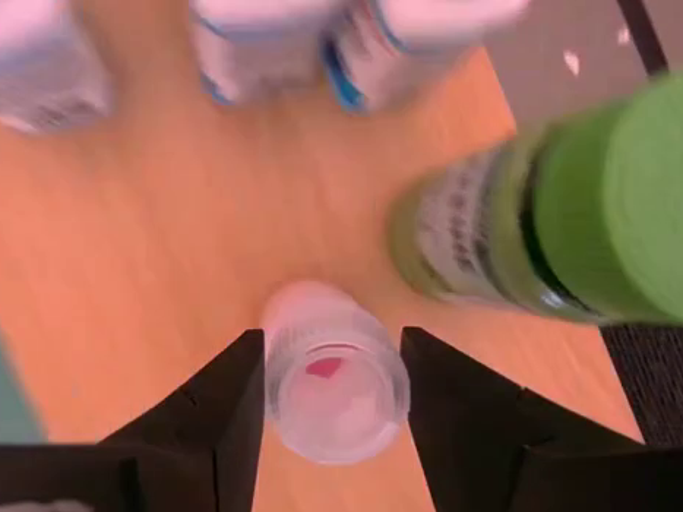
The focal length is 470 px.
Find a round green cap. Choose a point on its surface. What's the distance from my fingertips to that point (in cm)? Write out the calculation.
Where the fingertips would meet: pixel (330, 345), depth ≈ 10.9 cm
Round green cap: pixel (641, 198), depth ≈ 7.6 cm
Ahead = object depth - fingertip depth = 7.6 - 10.9 = -3.3 cm
Right of the fingertips ≈ 4.8 cm
Down from the fingertips ≈ -2.9 cm
Distance = √(ahead² + right² + down²) = √((-3.3)² + 4.8² + (-2.9)²) = 6.5 cm
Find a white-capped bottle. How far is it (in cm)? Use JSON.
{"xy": [8, 50], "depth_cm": 9.4}
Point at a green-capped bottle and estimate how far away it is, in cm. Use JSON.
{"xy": [582, 226], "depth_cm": 8.2}
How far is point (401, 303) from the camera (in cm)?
17.1
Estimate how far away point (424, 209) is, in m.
0.140
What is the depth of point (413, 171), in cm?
17.1
